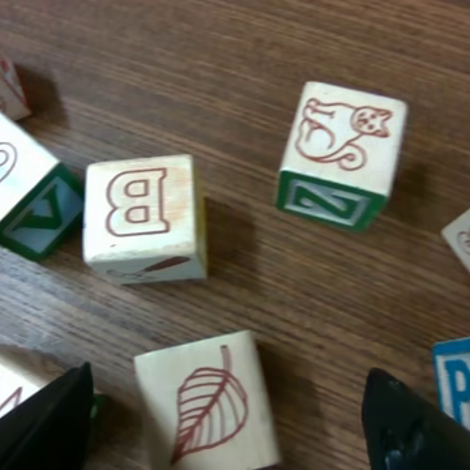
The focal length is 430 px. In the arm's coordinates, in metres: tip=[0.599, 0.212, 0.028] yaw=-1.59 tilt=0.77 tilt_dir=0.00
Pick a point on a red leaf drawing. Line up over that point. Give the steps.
Red leaf drawing: at (199, 391)
Going straight down, the gripper lands at: (226, 389)
Error right in the image ~ -0.007 m
Error up in the image ~ 0.000 m
Image right, in the arm's axes = (cos(yaw), sin(yaw)) = (cos(-1.59), sin(-1.59)) = (-0.019, -1.000)
Image up, in the arm's axes = (-sin(yaw), cos(yaw)) = (1.000, -0.019)
Move = error right * image right + error up * image up = -0.007 * (-0.019, -1.000) + 0.000 * (1.000, -0.019) = (0.000, 0.007) m
New position = tip + move = (0.599, 0.212) + (0.000, 0.007) = (0.599, 0.219) m
Length of the move = sqrt(0.000**2 + 0.007**2) = 0.007 m
Already lined up (within 0.02 m)? 0.007 < 0.02, so yes
